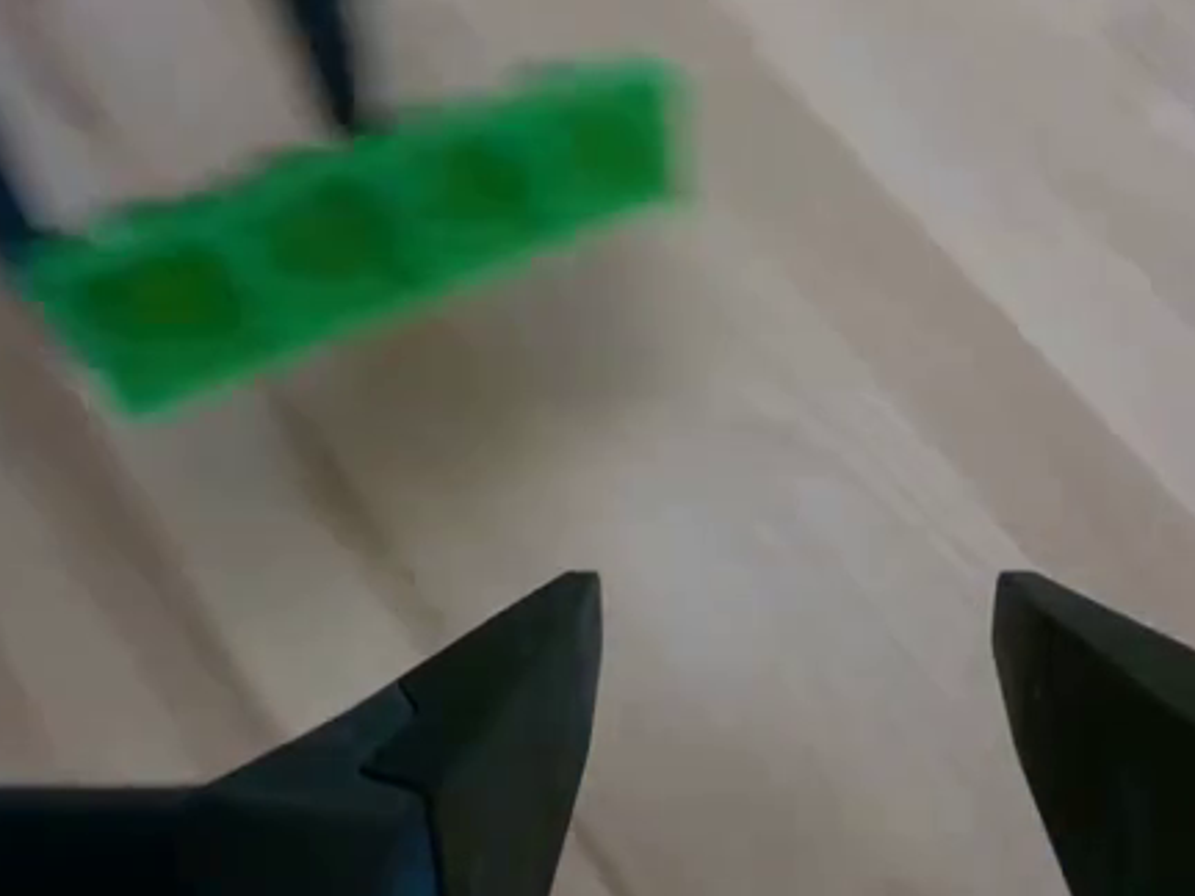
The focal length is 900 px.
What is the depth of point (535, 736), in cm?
8.0
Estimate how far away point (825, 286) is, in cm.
27.9
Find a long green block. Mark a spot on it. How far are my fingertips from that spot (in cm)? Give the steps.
Where the fingertips would meet: at (799, 600), depth ~ 10.9 cm
Long green block: at (225, 277), depth ~ 17.7 cm
Forward = object depth - fingertip depth = 17.7 - 10.9 = 6.8 cm
Right of the fingertips ~ -10.8 cm
Down from the fingertips ~ -5.3 cm
Distance = sqrt(forward**2 + right**2 + down**2) = sqrt(6.8**2 + (-10.8)**2 + (-5.3)**2) = 13.8 cm
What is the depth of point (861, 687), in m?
0.24
